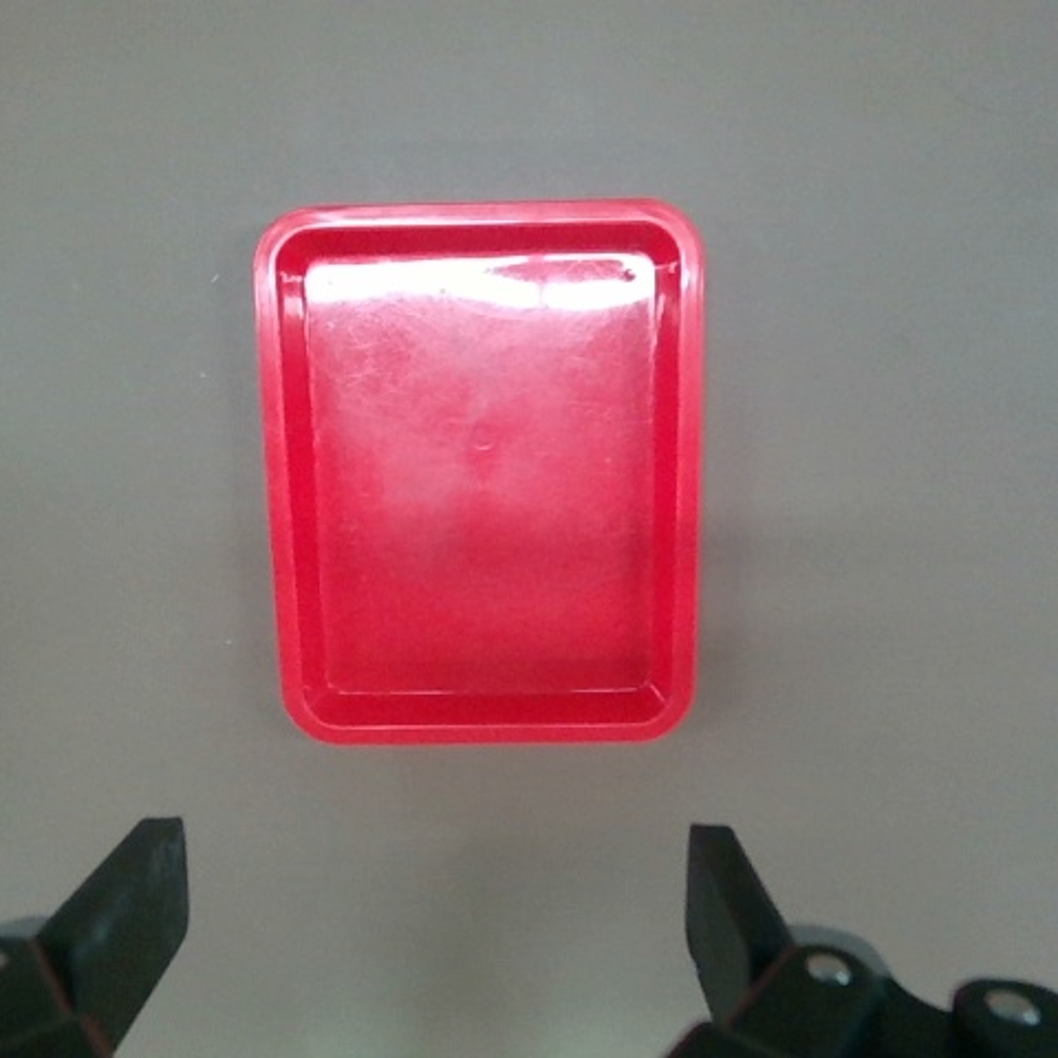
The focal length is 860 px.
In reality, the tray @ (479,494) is 26.6 centimetres wide.
